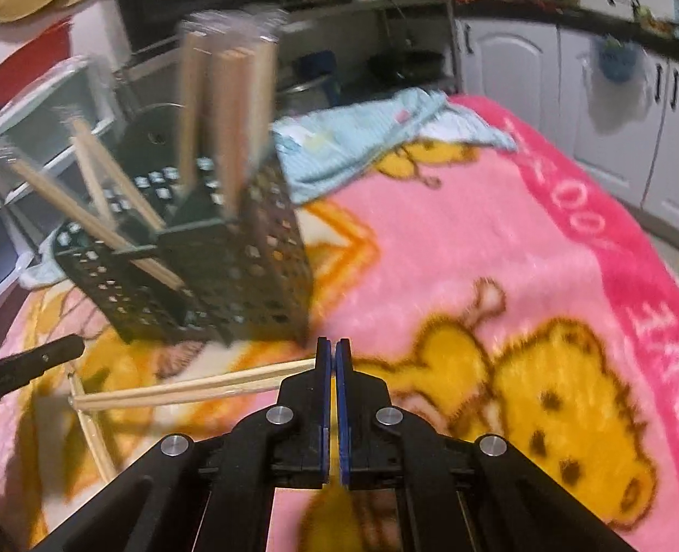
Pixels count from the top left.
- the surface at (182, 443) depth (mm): 66
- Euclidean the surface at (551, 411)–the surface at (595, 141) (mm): 1197
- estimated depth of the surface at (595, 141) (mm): 860
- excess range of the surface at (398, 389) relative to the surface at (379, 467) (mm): 120
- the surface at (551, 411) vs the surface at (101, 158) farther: surface at (101, 158)
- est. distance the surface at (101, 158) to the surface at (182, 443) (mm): 212
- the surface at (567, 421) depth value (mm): 145
